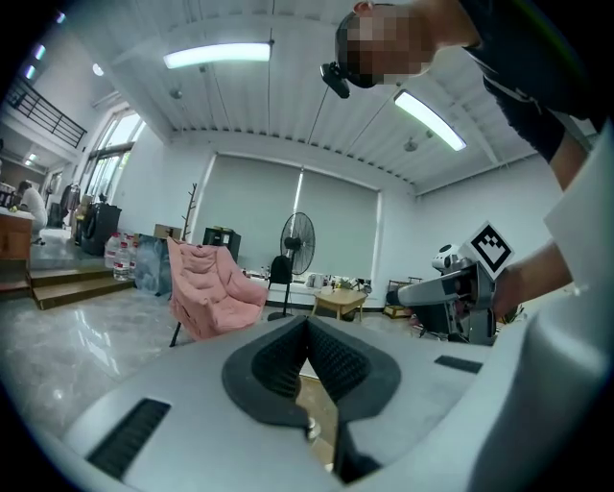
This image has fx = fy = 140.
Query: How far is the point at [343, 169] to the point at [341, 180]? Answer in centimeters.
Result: I get 25.0 centimeters.
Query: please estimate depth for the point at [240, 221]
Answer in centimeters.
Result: The point at [240, 221] sits about 245.5 centimeters away.
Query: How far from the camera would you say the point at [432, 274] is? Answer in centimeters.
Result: 242.6 centimeters from the camera.
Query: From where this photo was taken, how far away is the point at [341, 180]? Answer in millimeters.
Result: About 2845 millimeters from the camera.
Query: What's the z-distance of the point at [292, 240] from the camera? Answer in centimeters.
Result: Estimated at 186.7 centimeters.
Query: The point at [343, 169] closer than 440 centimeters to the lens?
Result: yes
